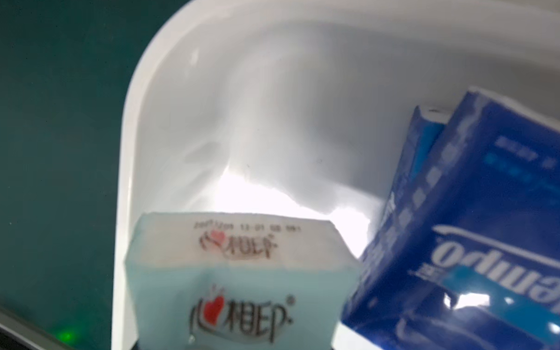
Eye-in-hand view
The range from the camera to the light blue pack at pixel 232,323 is 58 millimeters.
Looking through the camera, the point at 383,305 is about 104 millimeters away.
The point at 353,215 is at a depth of 161 millimeters.
